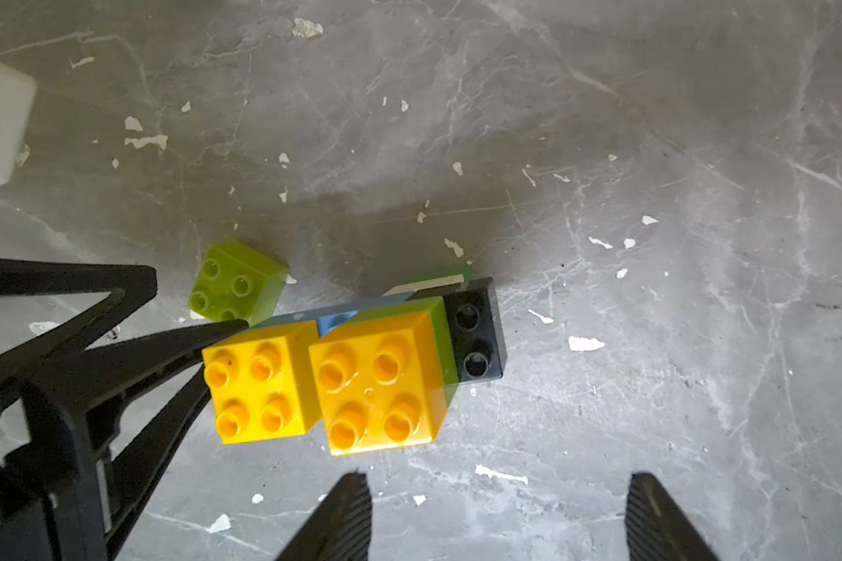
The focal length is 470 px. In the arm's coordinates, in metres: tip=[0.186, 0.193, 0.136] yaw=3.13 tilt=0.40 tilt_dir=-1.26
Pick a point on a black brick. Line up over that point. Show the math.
Black brick: pixel (478, 337)
Spot straight below the gripper: (529, 315)
Offset right in the picture ~ -0.016 m
Offset up in the picture ~ 0.005 m (measured parallel to the ground, though from here the point appears below the landing spot)
Picture right, in the arm's axes = (cos(yaw), sin(yaw)) = (cos(3.13), sin(3.13)) = (-1.000, 0.012)
Picture up, in the arm's axes = (-sin(yaw), cos(yaw)) = (-0.012, -1.000)
Move = offset right * picture right + offset up * picture up = -0.016 * (-1.000, 0.012) + 0.005 * (-0.012, -1.000) = (0.016, -0.005) m
Target = tip + move = (0.186, 0.193) + (0.016, -0.005) = (0.202, 0.188) m
Length of the move = sqrt(0.016**2 + (-0.005)**2) = 0.017 m
Lined up already (within 0.02 m)? 0.017 < 0.02, so yes
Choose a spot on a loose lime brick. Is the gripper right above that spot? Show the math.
Loose lime brick: pixel (235, 284)
Spot straight below the gripper: (529, 315)
Offset right in the picture ~ -0.134 m
Offset up in the picture ~ 0.014 m
Picture right, in the arm's axes = (cos(yaw), sin(yaw)) = (cos(3.13), sin(3.13)) = (-1.000, 0.012)
Picture up, in the arm's axes = (-sin(yaw), cos(yaw)) = (-0.012, -1.000)
Move = offset right * picture right + offset up * picture up = -0.134 * (-1.000, 0.012) + 0.014 * (-0.012, -1.000) = (0.134, -0.016) m
Target = tip + move = (0.186, 0.193) + (0.134, -0.016) = (0.320, 0.177) m
Length of the move = sqrt(0.134**2 + (-0.016)**2) = 0.135 m
Lined up (within 0.02 m)? 0.135 >= 0.02, so no
